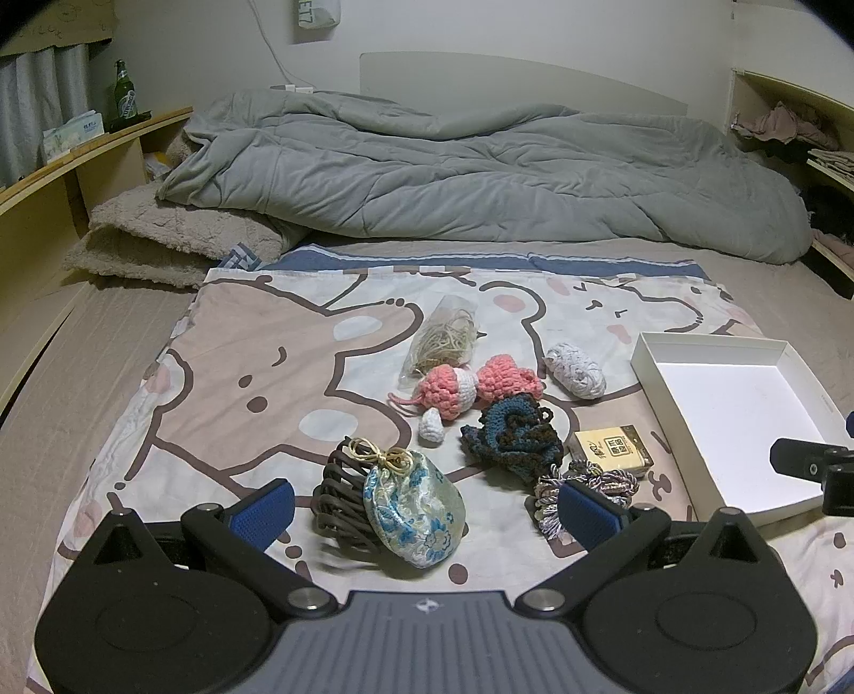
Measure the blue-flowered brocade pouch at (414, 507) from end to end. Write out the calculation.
True span ≈ 8.7 cm
Edges: (384, 465), (448, 555)
Apparent span = sqrt((448 - 384)^2 + (555 - 465)^2) = 110 px
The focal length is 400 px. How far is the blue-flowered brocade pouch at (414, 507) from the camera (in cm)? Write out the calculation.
Distance from the camera = focal length * true span / apparent span = 400 * 8.7 / 110 = 31.6 cm
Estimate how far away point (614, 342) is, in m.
0.508
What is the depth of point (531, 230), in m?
0.760
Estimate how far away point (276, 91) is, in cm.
76.2
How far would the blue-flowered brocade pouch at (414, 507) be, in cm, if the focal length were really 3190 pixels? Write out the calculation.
Distance from the camera = focal length * true span / apparent span = 3190 * 8.7 / 110 = 252.3 cm
